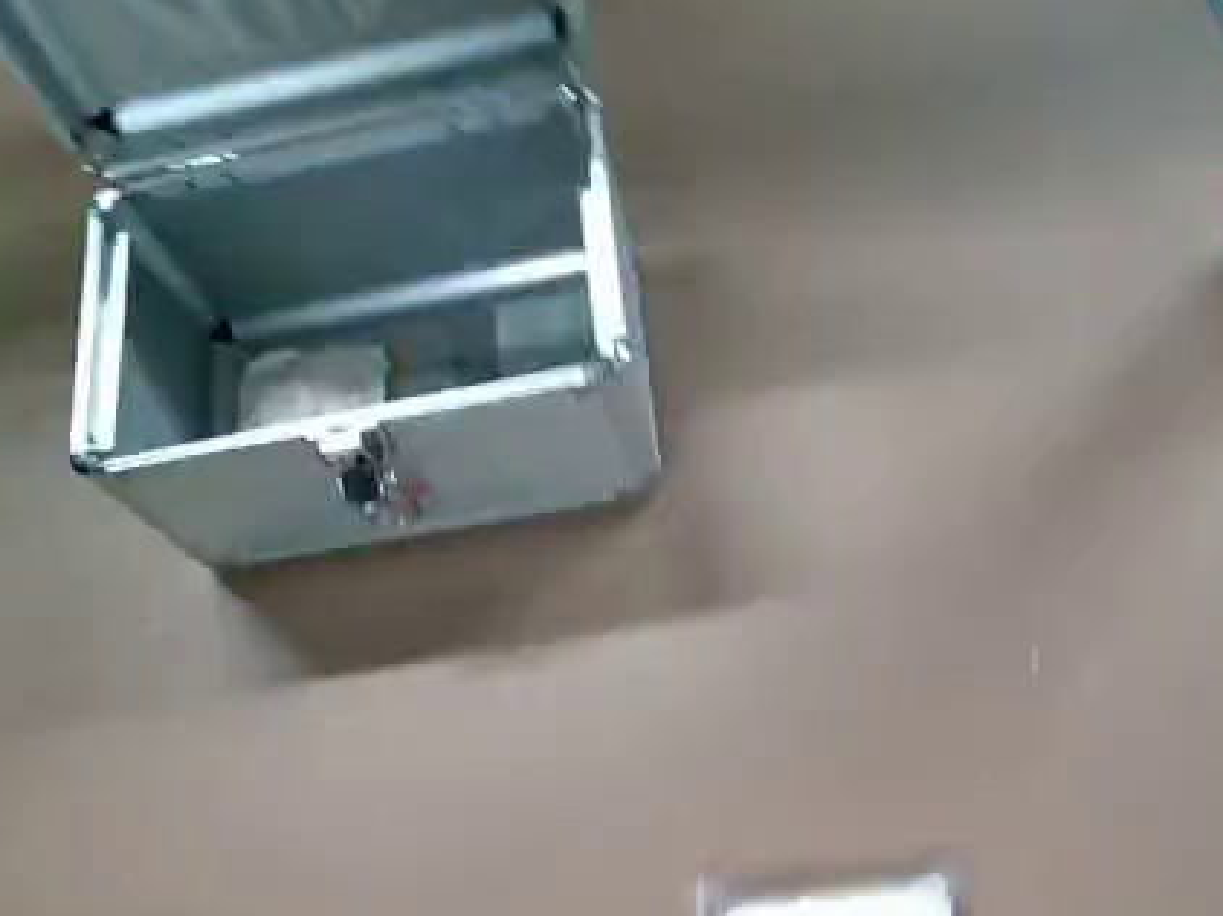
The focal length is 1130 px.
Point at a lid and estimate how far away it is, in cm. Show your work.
Location: (157, 30)
Opposite edges: (1, 43), (560, 43)
Size in pixels = 560 - 1 = 559 px
Physical size ≈ 24.8 cm
Distance = focal length × physical size / size in pixels = 1130 × 24.8 / 559 = 50.1 cm
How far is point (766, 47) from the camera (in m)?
0.667
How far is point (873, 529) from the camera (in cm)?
54.7
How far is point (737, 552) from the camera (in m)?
0.554
